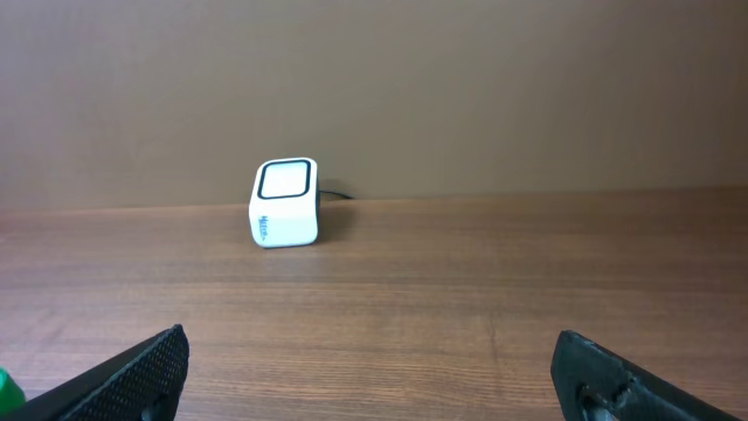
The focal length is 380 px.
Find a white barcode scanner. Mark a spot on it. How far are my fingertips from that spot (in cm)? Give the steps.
Where the fingertips would meet: at (369, 348), depth ≈ 9.5 cm
White barcode scanner: at (284, 202), depth ≈ 50.4 cm
Ahead = object depth − fingertip depth = 50.4 − 9.5 = 40.9 cm
Right of the fingertips ≈ -11.4 cm
Down from the fingertips ≈ -4.3 cm
Straight-line distance = √(ahead² + right² + down²) = √(40.9² + (-11.4)² + (-4.3)²) = 42.7 cm
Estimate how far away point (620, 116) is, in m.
0.547
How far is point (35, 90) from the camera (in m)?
0.613
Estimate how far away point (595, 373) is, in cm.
7.7
